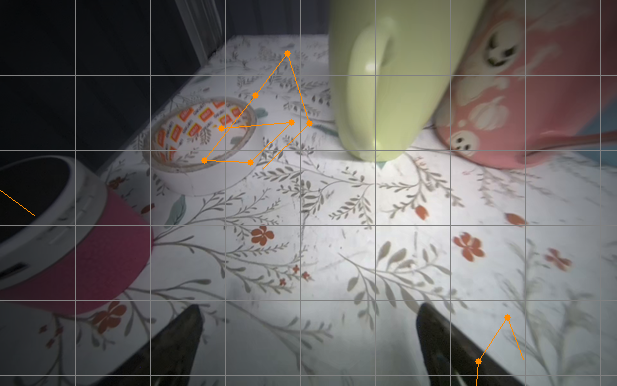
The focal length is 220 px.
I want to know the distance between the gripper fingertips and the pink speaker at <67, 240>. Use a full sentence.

Measured at the fingertips, my distance to the pink speaker at <67, 240> is 110mm.

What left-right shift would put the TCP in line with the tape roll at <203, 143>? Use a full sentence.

Seen from the wrist camera, the tape roll at <203, 143> is offset from the fingertips by 96mm to the left.

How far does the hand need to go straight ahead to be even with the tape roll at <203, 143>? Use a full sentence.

Along the tool axis, the tape roll at <203, 143> sits beyond the tool tip by 141mm.

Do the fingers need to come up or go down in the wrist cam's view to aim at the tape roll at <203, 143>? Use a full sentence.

Seen from the hand camera, aiming at the tape roll at <203, 143> calls for a shift up.

